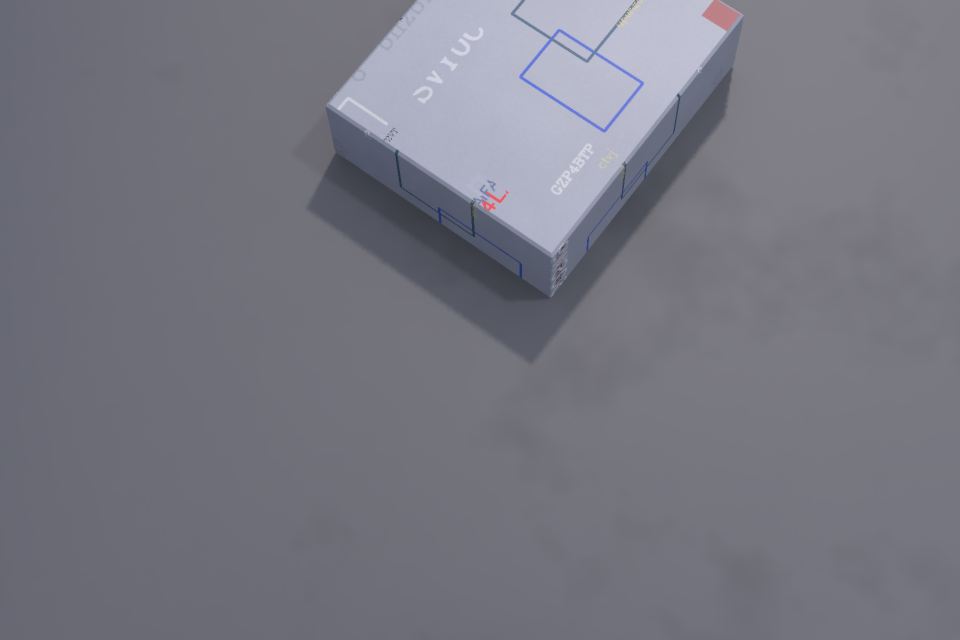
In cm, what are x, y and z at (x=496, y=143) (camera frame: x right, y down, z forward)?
(0.4, -4.5, 47.5)

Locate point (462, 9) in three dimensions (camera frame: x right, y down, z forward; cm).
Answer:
(-0.5, -8.2, 48.9)

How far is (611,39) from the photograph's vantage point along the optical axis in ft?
1.590

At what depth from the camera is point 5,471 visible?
1.560ft

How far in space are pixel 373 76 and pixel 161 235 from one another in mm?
72

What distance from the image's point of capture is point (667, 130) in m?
0.490

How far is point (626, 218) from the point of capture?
19.56 inches

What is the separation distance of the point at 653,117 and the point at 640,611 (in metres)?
0.125

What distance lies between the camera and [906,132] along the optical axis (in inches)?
19.85

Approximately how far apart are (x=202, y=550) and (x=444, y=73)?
0.137 metres

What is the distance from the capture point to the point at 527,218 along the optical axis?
467 millimetres

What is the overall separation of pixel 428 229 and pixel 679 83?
7.7cm

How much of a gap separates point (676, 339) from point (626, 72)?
0.070 meters

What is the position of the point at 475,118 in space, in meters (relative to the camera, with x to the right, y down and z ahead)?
(-0.001, -0.052, 0.477)

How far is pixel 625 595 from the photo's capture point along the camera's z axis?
46.0 centimetres

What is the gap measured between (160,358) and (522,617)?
0.116 m

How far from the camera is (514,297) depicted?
1.606 feet

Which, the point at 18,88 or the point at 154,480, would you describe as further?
the point at 18,88

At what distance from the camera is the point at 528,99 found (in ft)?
1.571

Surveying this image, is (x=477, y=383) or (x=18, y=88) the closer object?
(x=477, y=383)
